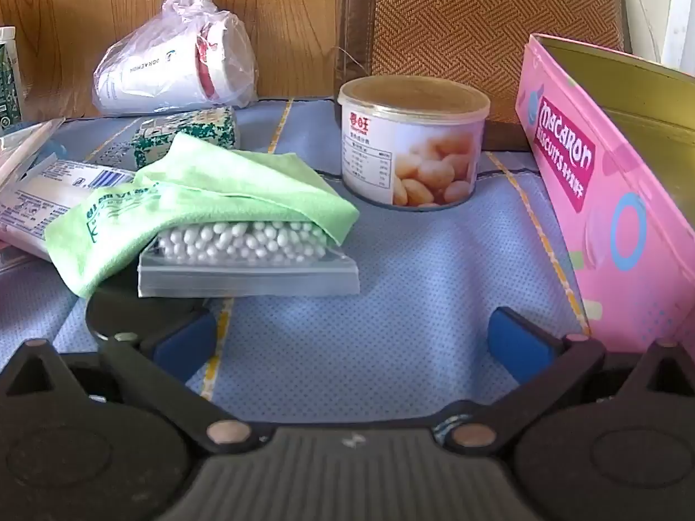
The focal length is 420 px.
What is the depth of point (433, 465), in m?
0.050
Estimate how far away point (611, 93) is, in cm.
33.1
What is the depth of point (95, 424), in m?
0.052
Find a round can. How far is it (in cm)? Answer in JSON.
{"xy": [412, 132], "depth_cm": 20.7}
